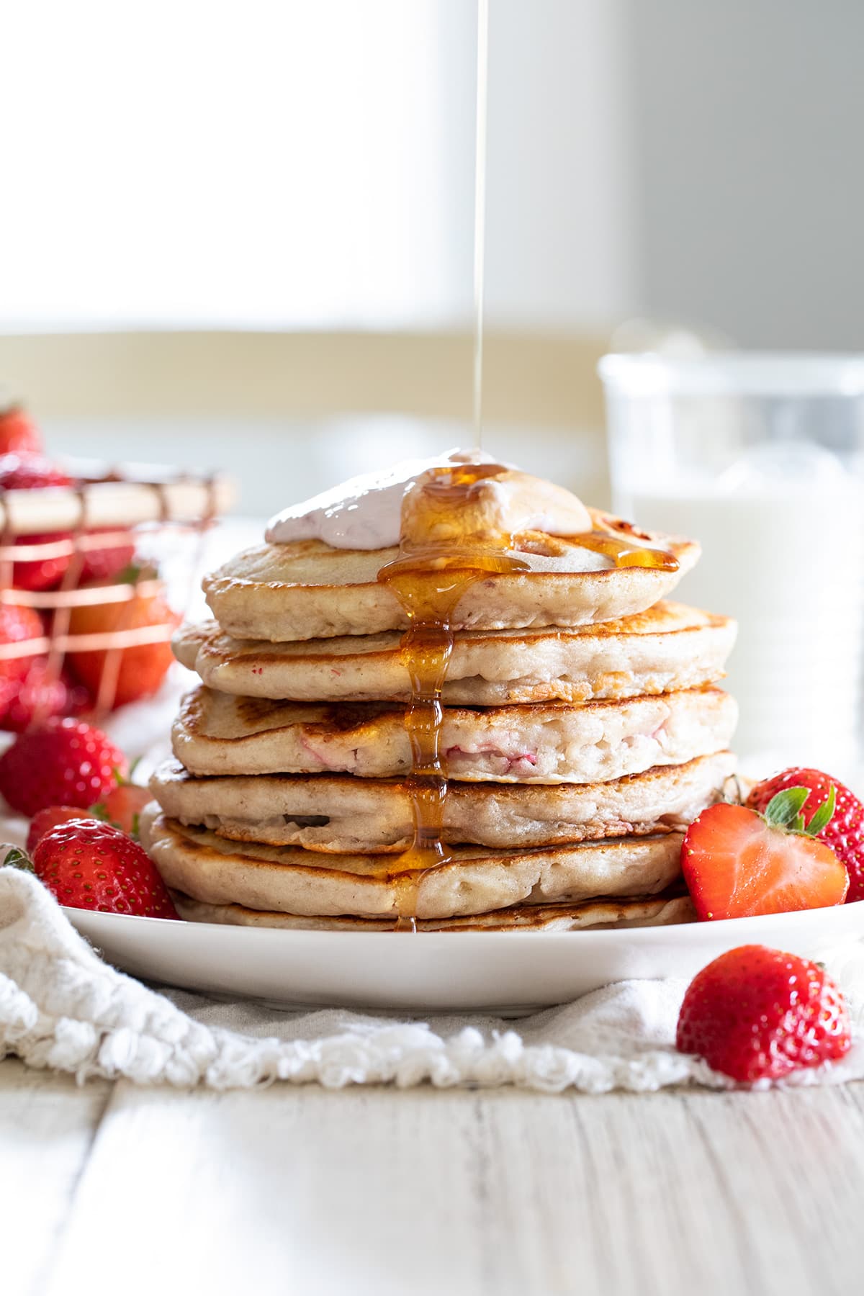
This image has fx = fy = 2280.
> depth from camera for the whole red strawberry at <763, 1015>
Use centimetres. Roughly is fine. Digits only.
39
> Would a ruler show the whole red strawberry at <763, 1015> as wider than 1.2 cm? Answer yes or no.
yes
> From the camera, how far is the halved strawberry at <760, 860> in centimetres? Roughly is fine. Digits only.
44
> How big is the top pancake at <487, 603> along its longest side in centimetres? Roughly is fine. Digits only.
10
